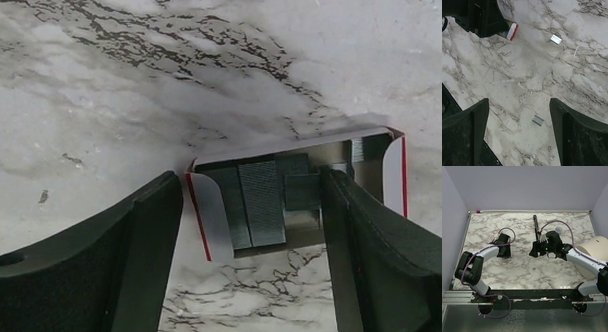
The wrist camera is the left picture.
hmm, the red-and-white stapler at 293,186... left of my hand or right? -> I'd say right.
